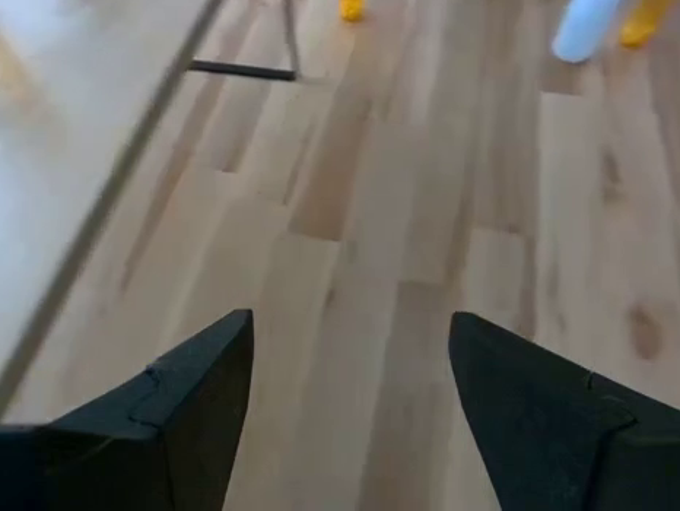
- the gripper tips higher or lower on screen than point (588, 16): lower
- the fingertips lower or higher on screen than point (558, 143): lower
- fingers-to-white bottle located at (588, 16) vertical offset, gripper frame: up by 104 millimeters
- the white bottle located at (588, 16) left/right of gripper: right
